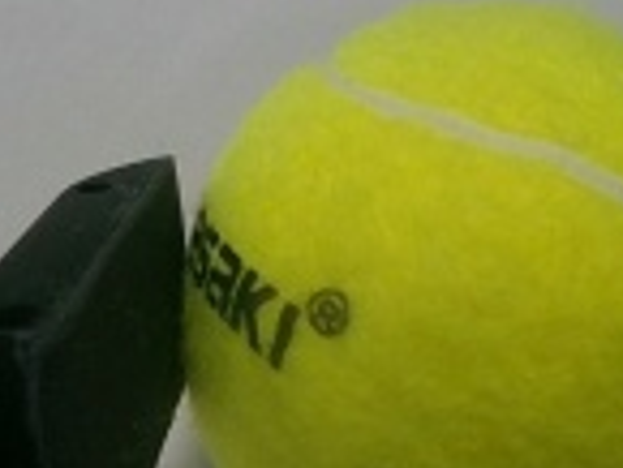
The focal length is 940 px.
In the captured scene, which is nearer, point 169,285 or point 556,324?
point 556,324

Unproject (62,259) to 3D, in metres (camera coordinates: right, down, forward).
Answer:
(-0.022, 0.002, 0.086)

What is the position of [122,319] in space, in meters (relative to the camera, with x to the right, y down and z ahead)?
(-0.017, 0.008, 0.089)

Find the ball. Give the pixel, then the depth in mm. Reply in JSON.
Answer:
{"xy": [491, 315], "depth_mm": 65}

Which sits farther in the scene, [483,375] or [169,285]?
[169,285]

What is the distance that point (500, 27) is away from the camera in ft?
0.256

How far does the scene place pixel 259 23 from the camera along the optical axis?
0.161m

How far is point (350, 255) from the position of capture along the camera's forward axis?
0.224ft

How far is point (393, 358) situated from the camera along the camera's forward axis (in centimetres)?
6.7

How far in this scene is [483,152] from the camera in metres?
0.068

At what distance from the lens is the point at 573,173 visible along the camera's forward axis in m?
0.067

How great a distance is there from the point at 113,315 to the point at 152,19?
0.085m

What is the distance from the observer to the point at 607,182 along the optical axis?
0.223 feet

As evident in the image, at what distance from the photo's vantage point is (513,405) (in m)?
0.066

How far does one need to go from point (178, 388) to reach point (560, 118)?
54mm

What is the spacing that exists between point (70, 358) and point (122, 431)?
14mm
